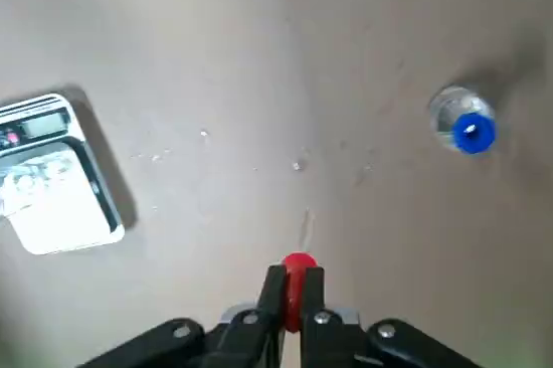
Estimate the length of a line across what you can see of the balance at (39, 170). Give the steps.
True span ≈ 20.1 cm
Endpoints: (11, 104), (72, 249)
Apparent span = sqrt((72 - 11)^2 + (249 - 104)^2) = 157 px
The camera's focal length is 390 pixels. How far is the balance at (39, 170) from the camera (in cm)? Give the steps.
Depth = focal length * true span / apparent span = 390 * 20.1 / 157 = 49.9 cm
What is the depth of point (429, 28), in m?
0.411
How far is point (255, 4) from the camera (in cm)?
42.4
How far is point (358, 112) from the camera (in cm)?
44.7
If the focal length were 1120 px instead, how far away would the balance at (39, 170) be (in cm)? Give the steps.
Depth = focal length * true span / apparent span = 1120 * 20.1 / 157 = 143.4 cm
